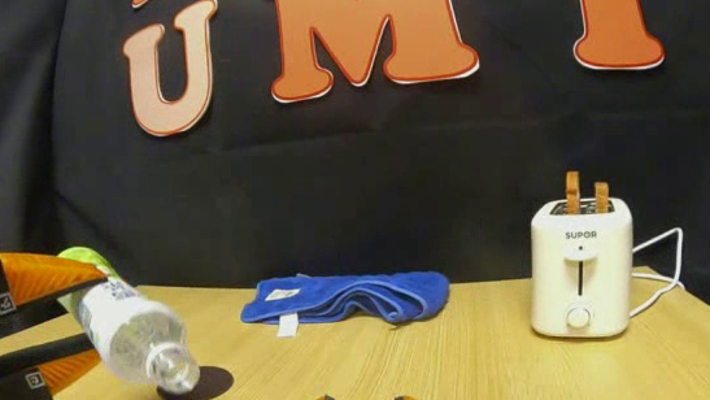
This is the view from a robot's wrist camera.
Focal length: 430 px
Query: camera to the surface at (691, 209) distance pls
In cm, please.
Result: 46.7
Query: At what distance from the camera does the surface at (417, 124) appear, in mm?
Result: 623
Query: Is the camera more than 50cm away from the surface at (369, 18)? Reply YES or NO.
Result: YES
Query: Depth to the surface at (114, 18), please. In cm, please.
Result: 87.5
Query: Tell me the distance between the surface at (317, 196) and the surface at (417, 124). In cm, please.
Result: 22.0
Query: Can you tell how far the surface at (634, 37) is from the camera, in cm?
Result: 45.4
